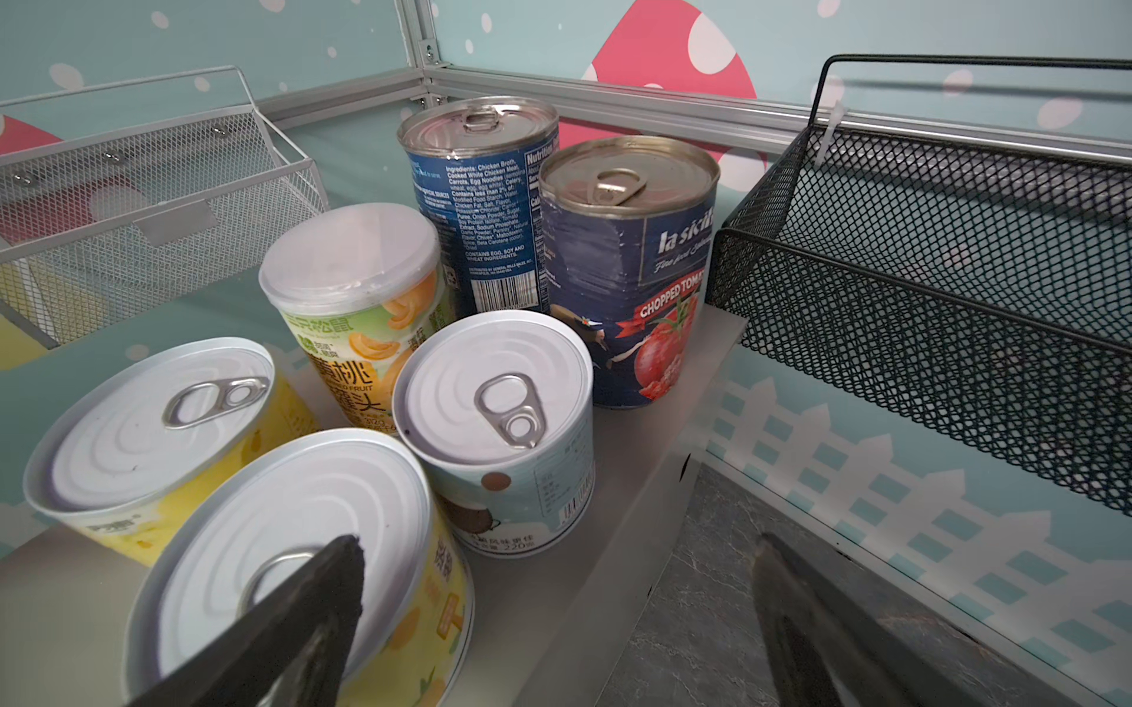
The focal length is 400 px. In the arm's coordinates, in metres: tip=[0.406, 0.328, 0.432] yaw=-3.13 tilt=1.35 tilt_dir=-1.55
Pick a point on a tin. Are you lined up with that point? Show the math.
Tin: pixel (493, 410)
Going straight down, the gripper lands at: (560, 663)
Error right in the image ≈ -0.021 m
Error up in the image ≈ 0.053 m
Image right, in the arm's axes = (cos(yaw), sin(yaw)) = (cos(-3.13), sin(-3.13)) = (-1.000, -0.012)
Image up, in the arm's axes = (-sin(yaw), cos(yaw)) = (0.012, -1.000)
Move = error right × image right + error up × image up = -0.021 × (-1.000, -0.012) + 0.053 × (0.012, -1.000) = (0.022, -0.053) m
New position = tip + move = (0.406, 0.328) + (0.022, -0.053) = (0.428, 0.275) m
Length of the move = √(0.022² + (-0.053)²) = 0.057 m
Lined up (within 0.02 m)? 0.057 ≥ 0.02, so no
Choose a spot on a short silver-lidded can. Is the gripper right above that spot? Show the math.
Short silver-lidded can: pixel (477, 145)
Going straight down, the gripper lands at: (560, 663)
Error right in the image ≈ -0.032 m
Error up in the image ≈ 0.153 m
Image right, in the arm's axes = (cos(yaw), sin(yaw)) = (cos(-3.13), sin(-3.13)) = (-1.000, -0.012)
Image up, in the arm's axes = (-sin(yaw), cos(yaw)) = (0.012, -1.000)
Move = error right × image right + error up × image up = -0.032 × (-1.000, -0.012) + 0.153 × (0.012, -1.000) = (0.034, -0.153) m
New position = tip + move = (0.406, 0.328) + (0.034, -0.153) = (0.440, 0.175) m
Length of the move = √(0.034² + (-0.153)²) = 0.157 m
Lined up (within 0.02 m)? 0.157 ≥ 0.02, so no
